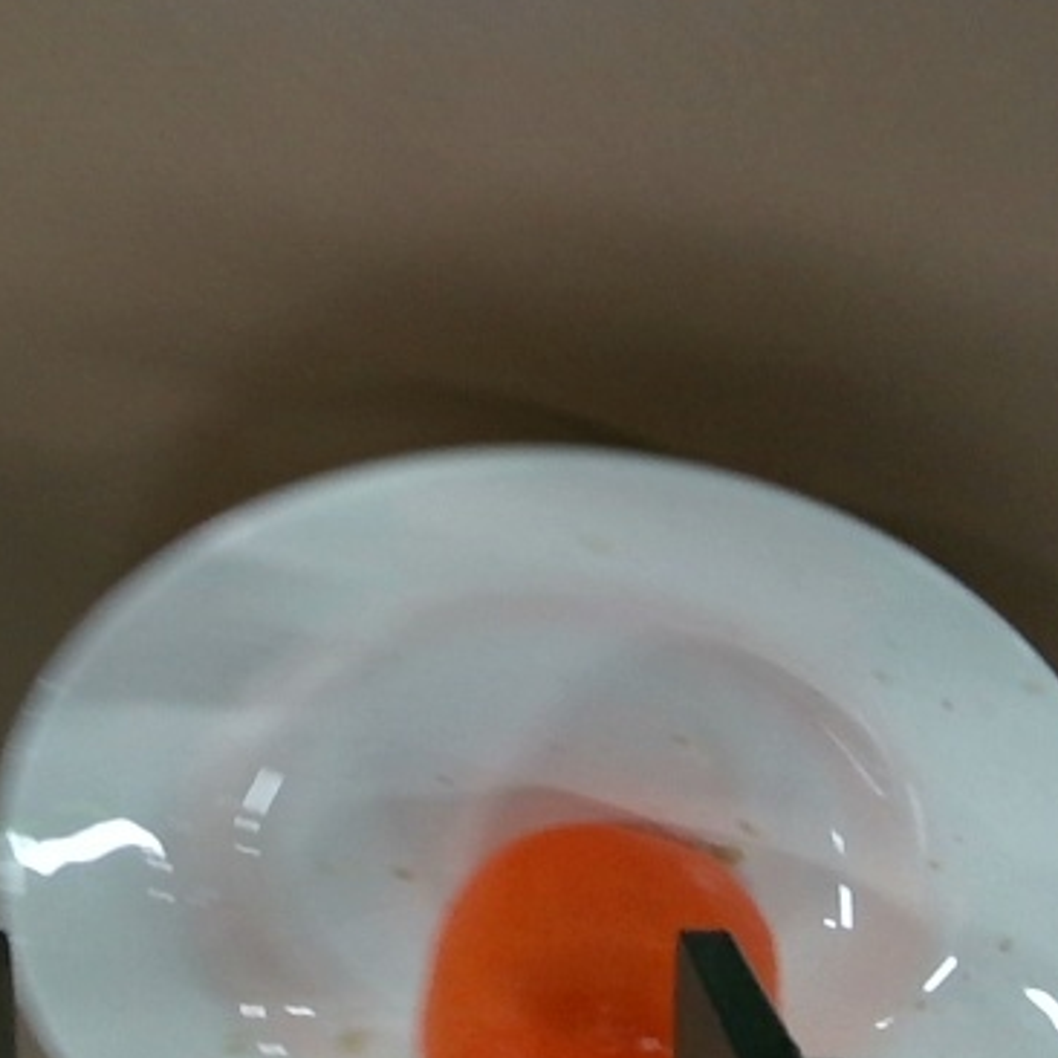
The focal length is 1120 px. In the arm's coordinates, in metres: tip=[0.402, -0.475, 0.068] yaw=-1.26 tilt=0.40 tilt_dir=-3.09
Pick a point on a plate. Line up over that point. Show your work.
Plate: pixel (348, 689)
Where the gripper would land: (399, 689)
Gap right in the image ≈ -0.010 m
Gap up in the image ≈ -0.001 m
Image right, in the arm's axes = (cos(yaw), sin(yaw)) = (cos(-1.26), sin(-1.26)) = (0.306, -0.952)
Image up, in the arm's axes = (-sin(yaw), cos(yaw)) = (0.952, 0.306)
Move = gap right × image right + gap up × image up = -0.010 × (0.306, -0.952) + (-0.001) × (0.952, 0.306) = (-0.004, 0.009) m
Target = tip + move = (0.402, -0.475) + (-0.004, 0.009) = (0.398, -0.466) m
Length of the move = √((-0.004)² + 0.009²) = 0.010 m
Lined up before the move (within 0.02 m)? 0.010 < 0.02, so yes
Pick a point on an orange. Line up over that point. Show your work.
Orange: pixel (582, 1010)
Where the gripper would land: (399, 689)
Gap right in the image ≈ 0.038 m
Gap up in the image ≈ -0.051 m
Image right, in the arm's axes = (cos(yaw), sin(yaw)) = (cos(-1.26), sin(-1.26)) = (0.306, -0.952)
Image up, in the arm's axes = (-sin(yaw), cos(yaw)) = (0.952, 0.306)
Move = gap right × image right + gap up × image up = 0.038 × (0.306, -0.952) + (-0.051) × (0.952, 0.306) = (-0.037, -0.052) m
Target = tip + move = (0.402, -0.475) + (-0.037, -0.052) = (0.365, -0.527) m
Length of the move = √((-0.037)² + (-0.052)²) = 0.064 m
Lined up before the move (within 0.02 m)? 0.064 ≥ 0.02, so no
